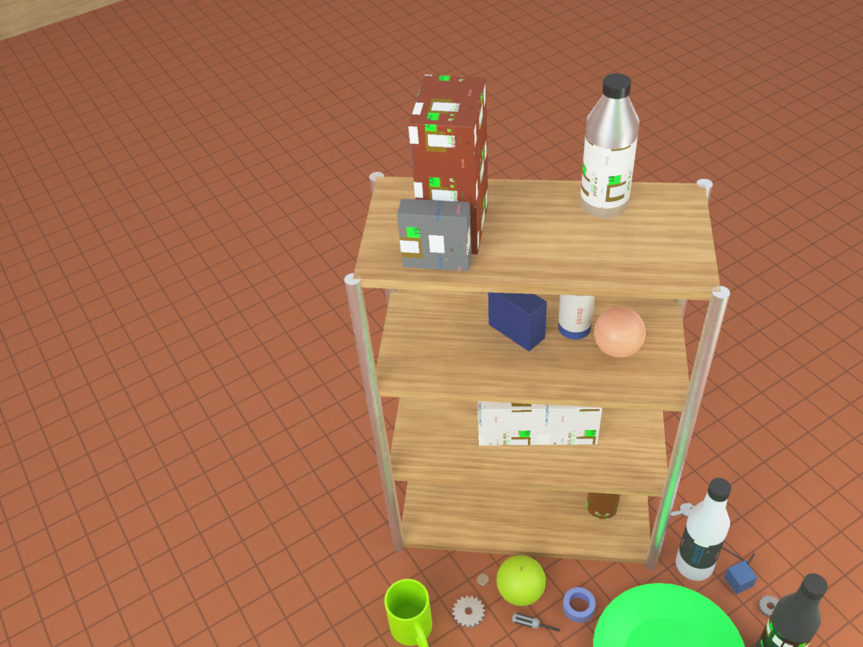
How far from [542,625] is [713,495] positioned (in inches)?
13.22

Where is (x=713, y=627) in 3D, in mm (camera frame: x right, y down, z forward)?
(428, 462, 1359)

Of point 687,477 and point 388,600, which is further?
point 687,477

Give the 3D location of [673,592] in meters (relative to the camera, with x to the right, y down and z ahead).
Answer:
(0.377, 0.419, 1.393)

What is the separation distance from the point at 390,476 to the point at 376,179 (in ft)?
1.468

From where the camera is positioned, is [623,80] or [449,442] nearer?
[623,80]

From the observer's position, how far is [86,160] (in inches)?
89.75

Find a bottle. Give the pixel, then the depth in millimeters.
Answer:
[795, 616], 1207 millimeters

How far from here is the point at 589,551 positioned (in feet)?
4.772

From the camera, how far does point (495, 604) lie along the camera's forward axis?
1416mm

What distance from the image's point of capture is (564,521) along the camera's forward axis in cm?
149.3

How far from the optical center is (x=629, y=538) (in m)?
1.466

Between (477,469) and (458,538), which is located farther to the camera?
(458,538)

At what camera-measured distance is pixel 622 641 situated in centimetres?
135.9

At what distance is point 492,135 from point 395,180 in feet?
3.809

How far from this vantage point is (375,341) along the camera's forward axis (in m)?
1.806

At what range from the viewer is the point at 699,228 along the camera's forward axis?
1.050m

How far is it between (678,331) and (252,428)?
837mm

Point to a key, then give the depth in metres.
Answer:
(683,510), 1.506 metres
